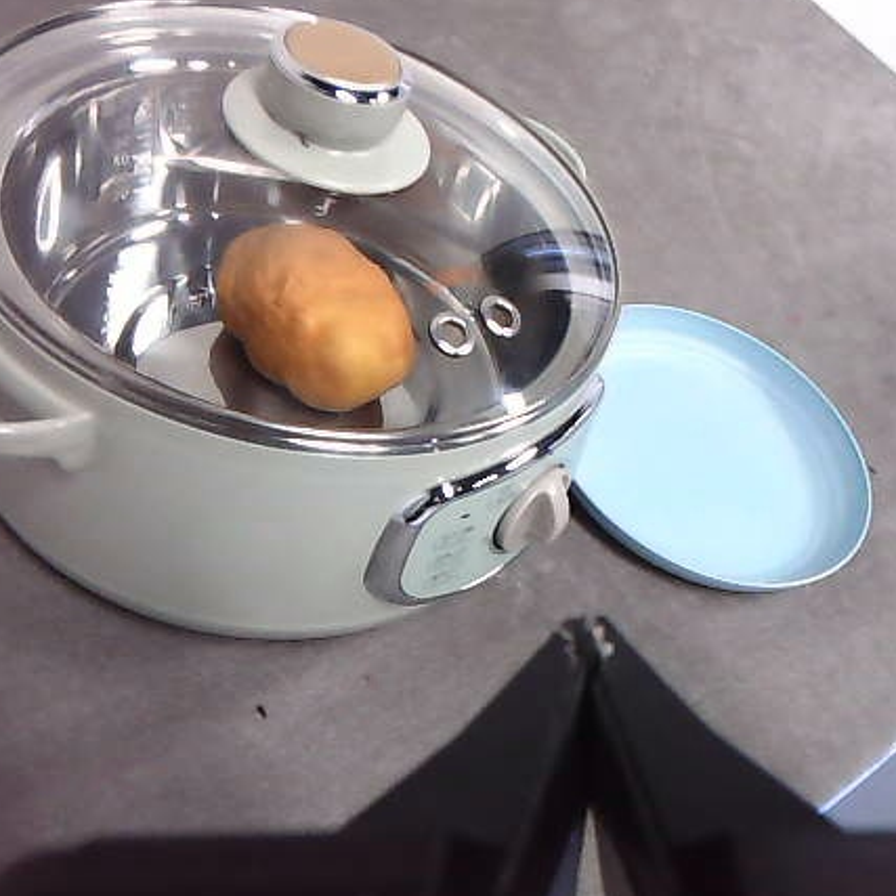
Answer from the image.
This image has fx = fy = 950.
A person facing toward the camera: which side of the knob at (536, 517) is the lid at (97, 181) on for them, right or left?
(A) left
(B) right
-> B
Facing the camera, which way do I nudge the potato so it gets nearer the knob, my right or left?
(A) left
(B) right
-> A
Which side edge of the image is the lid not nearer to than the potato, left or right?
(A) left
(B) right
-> B
